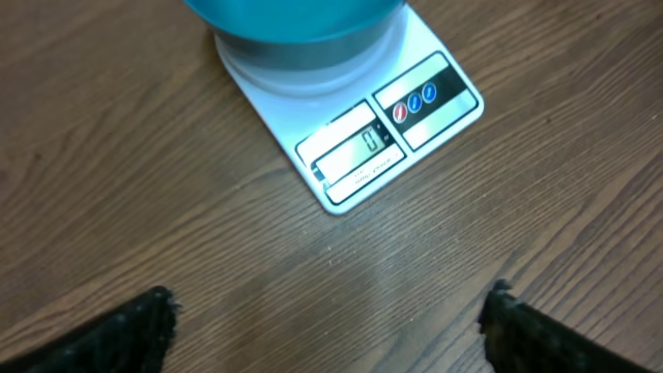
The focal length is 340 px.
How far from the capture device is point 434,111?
261 millimetres

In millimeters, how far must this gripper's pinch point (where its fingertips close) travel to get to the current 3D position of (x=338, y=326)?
168

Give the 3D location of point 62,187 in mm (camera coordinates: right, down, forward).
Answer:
(-223, 0, 274)

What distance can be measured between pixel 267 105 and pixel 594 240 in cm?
27.2

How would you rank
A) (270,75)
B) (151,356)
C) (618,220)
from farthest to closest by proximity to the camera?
(618,220) > (270,75) > (151,356)

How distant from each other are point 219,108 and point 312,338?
0.199m

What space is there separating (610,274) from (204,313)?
12.11 inches

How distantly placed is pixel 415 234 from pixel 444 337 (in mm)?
77

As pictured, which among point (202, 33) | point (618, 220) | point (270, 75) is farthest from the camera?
point (202, 33)

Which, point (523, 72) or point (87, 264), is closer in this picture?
point (87, 264)

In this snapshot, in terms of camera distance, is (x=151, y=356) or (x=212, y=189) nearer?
(x=151, y=356)

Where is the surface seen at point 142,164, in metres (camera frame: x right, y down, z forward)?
(-0.158, -0.019, 0.276)

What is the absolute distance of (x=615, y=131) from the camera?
0.897ft

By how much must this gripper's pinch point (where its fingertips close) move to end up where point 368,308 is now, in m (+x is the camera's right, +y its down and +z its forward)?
(0.027, 0.056, 0.155)

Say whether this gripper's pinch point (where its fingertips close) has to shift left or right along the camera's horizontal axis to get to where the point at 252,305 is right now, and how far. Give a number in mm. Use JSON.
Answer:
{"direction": "left", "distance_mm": 60}

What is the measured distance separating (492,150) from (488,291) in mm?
111

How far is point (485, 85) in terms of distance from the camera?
28.3cm

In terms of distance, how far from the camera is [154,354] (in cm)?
8.6

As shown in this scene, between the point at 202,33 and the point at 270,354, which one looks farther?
the point at 202,33

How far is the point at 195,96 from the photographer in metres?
0.287

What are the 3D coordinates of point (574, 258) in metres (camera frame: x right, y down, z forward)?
(0.184, 0.054, 0.254)

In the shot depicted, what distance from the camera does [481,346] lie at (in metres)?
0.244

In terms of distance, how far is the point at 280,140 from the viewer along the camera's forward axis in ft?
0.836

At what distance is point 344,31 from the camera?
0.593 feet

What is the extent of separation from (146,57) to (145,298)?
28.2cm

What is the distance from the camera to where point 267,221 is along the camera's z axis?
264 mm

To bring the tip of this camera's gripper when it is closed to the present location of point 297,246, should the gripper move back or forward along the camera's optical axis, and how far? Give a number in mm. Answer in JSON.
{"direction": "forward", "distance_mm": 165}
